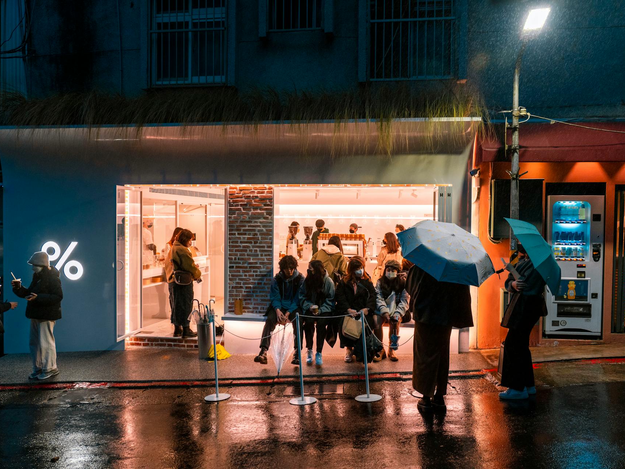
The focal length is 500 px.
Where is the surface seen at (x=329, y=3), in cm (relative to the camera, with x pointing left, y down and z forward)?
(-34, -451, 978)

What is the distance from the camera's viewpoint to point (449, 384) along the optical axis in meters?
7.25

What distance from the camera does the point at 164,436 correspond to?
557 centimetres

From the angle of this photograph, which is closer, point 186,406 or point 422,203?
point 186,406

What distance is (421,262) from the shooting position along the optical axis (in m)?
5.93

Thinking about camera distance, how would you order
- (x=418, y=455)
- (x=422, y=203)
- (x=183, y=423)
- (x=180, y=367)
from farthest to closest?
(x=422, y=203) → (x=180, y=367) → (x=183, y=423) → (x=418, y=455)

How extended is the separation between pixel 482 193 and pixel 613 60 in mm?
3567

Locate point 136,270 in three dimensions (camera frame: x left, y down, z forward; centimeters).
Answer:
(357, 73, 1018)

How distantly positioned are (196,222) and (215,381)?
5613mm

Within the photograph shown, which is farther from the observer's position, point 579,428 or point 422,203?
point 422,203

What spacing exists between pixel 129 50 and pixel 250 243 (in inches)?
198

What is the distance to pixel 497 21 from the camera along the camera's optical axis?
953cm

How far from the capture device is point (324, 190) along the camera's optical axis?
417 inches

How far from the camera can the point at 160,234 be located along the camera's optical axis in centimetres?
1133

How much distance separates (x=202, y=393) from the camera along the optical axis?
7.19 m

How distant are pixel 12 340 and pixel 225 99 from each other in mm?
6266

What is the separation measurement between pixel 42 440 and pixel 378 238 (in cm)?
733

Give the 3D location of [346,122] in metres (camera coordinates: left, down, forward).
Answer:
(-0.59, -1.95, 8.71)

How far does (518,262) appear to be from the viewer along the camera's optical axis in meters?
6.68

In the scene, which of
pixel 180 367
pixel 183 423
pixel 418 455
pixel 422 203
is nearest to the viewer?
pixel 418 455

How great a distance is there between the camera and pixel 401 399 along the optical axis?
661cm

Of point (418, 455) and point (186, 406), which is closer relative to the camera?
point (418, 455)

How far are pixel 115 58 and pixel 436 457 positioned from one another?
993 centimetres
